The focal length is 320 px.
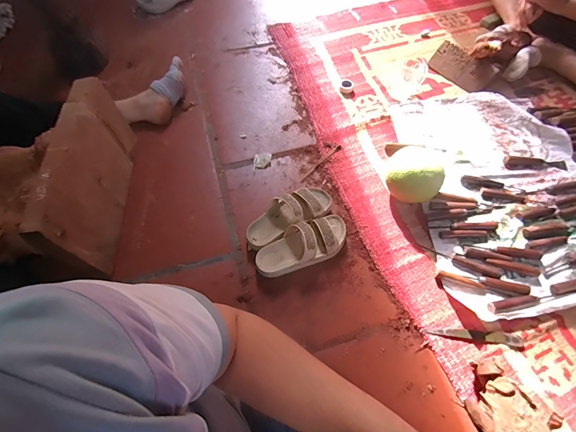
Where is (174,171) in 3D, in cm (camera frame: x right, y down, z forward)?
(-30.6, -12.0, 84.9)

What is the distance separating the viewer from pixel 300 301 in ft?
2.263

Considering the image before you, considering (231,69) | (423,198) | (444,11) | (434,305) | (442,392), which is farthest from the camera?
(444,11)

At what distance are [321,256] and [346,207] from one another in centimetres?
16.1

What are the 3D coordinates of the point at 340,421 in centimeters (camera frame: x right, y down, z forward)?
(4.6, 18.2, 28.0)

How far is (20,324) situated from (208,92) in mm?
996

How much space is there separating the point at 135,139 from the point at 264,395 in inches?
31.29

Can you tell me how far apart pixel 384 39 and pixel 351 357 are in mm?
1067

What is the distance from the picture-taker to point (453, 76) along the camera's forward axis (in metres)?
1.025

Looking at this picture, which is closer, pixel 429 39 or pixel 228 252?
pixel 228 252

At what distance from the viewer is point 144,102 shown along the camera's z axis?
2.965 ft

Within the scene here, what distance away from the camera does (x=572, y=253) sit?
0.728 m

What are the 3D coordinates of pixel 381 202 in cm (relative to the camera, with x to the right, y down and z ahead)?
(24.1, -3.4, 81.1)

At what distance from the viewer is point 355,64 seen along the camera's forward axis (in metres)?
1.074

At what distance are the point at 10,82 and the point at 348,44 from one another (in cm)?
112.0

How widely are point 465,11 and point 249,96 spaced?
92.2 cm

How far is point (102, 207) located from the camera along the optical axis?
0.689 m

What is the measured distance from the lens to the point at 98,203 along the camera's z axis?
0.674 meters

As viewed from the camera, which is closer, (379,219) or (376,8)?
(379,219)

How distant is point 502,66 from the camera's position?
1.023 meters

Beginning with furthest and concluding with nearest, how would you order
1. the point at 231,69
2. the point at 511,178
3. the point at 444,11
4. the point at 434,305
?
1. the point at 444,11
2. the point at 231,69
3. the point at 511,178
4. the point at 434,305

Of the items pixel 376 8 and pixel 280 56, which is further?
pixel 376 8

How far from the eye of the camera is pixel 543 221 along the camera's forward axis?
2.527ft
